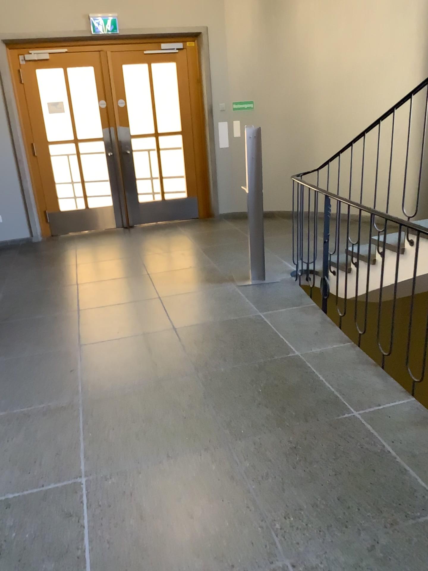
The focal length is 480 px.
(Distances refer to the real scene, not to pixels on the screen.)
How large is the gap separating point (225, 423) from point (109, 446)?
588 mm

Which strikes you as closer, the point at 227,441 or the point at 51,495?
the point at 51,495

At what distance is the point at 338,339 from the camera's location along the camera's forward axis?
323cm

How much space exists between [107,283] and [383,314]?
2.67m

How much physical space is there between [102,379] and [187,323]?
891 millimetres

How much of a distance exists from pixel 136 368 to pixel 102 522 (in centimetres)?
120

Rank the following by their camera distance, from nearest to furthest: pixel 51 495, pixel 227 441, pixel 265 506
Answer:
1. pixel 265 506
2. pixel 51 495
3. pixel 227 441

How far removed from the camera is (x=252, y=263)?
14.2 ft

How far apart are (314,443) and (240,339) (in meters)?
1.16

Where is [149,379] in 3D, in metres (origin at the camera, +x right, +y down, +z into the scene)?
(-0.39, 0.61, 2.91)

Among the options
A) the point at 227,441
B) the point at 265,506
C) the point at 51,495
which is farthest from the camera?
the point at 227,441

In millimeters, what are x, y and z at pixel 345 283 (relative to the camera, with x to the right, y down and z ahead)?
(928, 28, 3344)

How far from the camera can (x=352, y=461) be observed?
7.05ft

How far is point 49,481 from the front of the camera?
2146 mm

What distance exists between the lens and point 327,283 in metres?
3.57

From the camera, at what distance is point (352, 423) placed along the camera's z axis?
239 centimetres

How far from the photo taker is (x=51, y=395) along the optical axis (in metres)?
2.80

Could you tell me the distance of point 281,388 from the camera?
273 centimetres

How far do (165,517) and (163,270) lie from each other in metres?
3.12

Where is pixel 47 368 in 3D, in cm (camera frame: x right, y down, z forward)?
(-108, 57, 309)

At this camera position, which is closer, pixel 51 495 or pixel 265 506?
pixel 265 506

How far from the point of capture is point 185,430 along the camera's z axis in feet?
7.97
